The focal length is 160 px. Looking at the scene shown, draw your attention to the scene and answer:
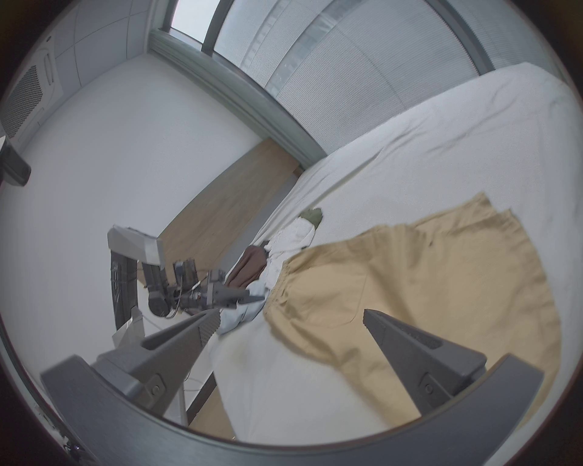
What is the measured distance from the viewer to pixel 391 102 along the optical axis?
718 millimetres

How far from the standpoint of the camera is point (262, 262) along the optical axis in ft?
1.784

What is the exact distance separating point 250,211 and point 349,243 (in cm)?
91.9

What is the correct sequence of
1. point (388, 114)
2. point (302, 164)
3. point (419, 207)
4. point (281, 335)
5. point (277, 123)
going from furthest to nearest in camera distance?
1. point (302, 164)
2. point (277, 123)
3. point (388, 114)
4. point (281, 335)
5. point (419, 207)

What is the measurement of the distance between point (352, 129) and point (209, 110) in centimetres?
124.1

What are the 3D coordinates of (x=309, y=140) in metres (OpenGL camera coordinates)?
(0.154, 0.778, -1.191)

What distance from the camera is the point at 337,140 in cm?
113.7

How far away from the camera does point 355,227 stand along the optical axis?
0.364 meters

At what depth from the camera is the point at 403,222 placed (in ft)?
0.841

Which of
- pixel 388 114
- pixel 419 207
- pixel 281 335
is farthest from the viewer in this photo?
pixel 388 114

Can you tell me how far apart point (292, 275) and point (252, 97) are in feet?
4.545

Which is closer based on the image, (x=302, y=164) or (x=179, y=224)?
(x=179, y=224)

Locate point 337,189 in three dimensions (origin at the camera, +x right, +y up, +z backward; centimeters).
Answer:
(18.4, 17.3, -58.8)

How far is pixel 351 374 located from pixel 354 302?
4.12 inches

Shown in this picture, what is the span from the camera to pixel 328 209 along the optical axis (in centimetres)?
54.0

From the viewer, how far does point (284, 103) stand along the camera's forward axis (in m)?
1.108

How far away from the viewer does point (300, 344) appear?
0.770 feet

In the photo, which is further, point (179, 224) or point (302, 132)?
point (302, 132)

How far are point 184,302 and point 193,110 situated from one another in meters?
1.534

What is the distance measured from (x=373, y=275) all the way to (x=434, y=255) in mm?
94

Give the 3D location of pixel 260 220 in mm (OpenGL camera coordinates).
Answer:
(-216, 97, -1127)

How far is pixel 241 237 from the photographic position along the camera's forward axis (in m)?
1.035

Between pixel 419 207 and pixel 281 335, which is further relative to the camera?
pixel 281 335
